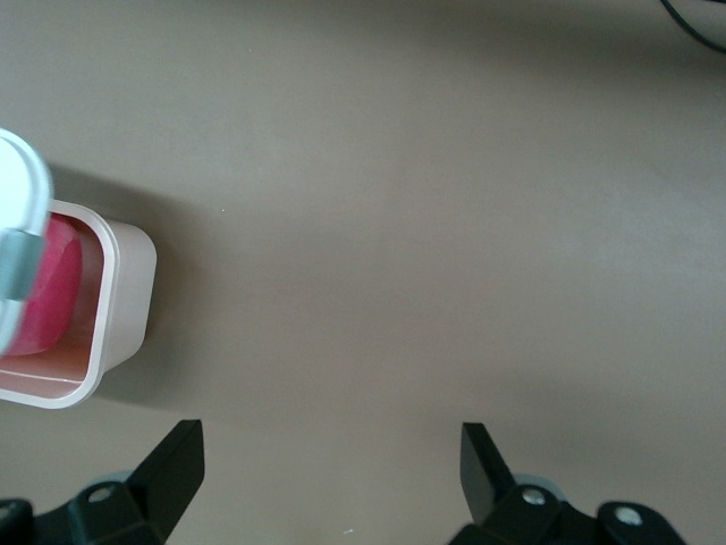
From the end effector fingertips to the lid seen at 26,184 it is 0.386 meters.
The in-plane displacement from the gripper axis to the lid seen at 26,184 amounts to 0.285 meters left and 0.112 meters up.
